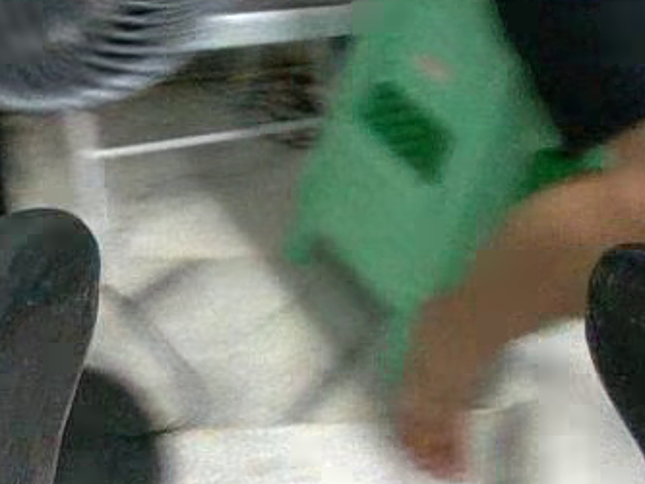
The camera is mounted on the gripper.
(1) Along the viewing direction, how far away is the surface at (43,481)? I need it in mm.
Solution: 86 mm.
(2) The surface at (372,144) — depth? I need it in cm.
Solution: 100.7 cm.
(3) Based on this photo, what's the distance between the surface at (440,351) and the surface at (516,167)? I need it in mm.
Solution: 222 mm.
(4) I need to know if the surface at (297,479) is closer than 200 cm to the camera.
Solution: Yes.
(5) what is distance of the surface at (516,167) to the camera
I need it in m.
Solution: 0.883 m.
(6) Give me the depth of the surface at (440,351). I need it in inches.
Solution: 34.3 in.
